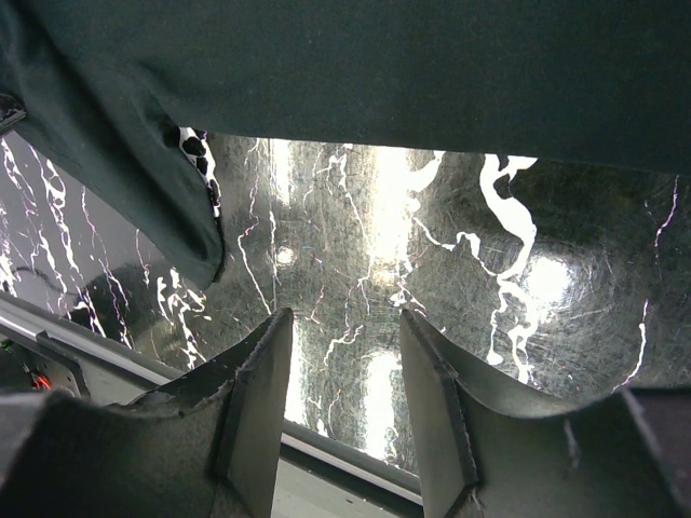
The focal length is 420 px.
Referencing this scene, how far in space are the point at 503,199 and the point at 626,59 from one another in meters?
0.060

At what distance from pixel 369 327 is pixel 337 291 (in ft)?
0.085

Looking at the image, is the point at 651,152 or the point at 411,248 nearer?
the point at 651,152

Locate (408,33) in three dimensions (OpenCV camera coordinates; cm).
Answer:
(2.3, -8.9, 16.2)

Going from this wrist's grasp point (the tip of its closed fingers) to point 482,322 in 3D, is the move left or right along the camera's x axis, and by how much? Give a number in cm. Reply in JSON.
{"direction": "right", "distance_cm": 6.3}

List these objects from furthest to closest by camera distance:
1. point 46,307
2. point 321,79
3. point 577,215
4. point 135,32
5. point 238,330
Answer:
1. point 46,307
2. point 238,330
3. point 135,32
4. point 321,79
5. point 577,215

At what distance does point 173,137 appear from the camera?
0.778 ft

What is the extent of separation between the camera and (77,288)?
14.35 inches

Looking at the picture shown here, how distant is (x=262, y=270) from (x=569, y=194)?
165 millimetres

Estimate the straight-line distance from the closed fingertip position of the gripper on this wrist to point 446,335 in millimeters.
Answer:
78

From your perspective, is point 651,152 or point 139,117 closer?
point 651,152

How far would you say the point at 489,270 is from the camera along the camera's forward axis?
0.185 m

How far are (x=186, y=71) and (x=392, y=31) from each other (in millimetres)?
112

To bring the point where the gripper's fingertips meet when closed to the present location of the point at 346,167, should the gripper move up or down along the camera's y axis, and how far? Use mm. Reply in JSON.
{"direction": "up", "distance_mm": 64}

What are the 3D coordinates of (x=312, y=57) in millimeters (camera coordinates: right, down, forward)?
(-16, -90, 183)

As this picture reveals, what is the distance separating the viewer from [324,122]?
192mm

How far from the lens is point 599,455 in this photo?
0.037 meters

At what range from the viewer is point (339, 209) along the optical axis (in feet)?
0.686

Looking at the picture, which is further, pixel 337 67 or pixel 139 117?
pixel 139 117

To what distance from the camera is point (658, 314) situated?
160mm

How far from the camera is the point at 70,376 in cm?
41.6

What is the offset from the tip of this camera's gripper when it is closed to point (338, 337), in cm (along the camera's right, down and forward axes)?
(-0.5, 2.3, 9.4)

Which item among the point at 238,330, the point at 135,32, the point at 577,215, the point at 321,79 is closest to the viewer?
the point at 577,215

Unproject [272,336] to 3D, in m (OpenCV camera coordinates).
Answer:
(-0.021, 0.020, 0.114)

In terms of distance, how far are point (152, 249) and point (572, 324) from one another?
0.852 feet

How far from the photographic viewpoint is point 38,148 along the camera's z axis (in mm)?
301

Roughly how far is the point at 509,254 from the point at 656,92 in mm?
74
